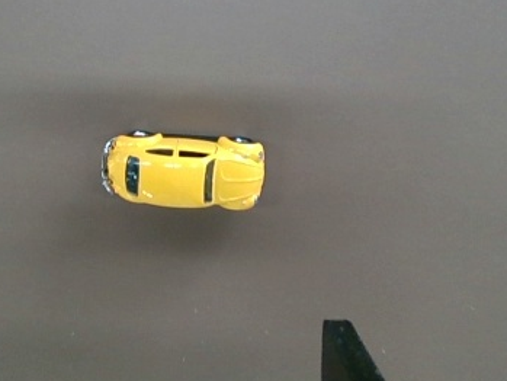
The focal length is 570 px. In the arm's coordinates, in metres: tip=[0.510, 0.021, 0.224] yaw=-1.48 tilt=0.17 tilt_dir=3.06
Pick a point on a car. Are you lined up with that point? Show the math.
Car: at (185, 172)
Spot straight below the gripper: (187, 121)
Error right in the image: about -0.001 m
Error up in the image: about -0.024 m
Image right, in the arm's axes = (cos(yaw), sin(yaw)) = (cos(-1.48), sin(-1.48)) = (0.091, -0.996)
Image up, in the arm's axes = (-sin(yaw), cos(yaw)) = (0.996, 0.091)
Move = error right * image right + error up * image up = -0.001 * (0.091, -0.996) + (-0.024) * (0.996, 0.091) = (-0.024, -0.001) m
Goal = tip + move = (0.510, 0.021) + (-0.024, -0.001) = (0.486, 0.020) m
Length of the move = sqrt((-0.024)^2 + (-0.001)^2) = 0.024 m
Lined up (within 0.02 m)? 0.024 >= 0.02, so no
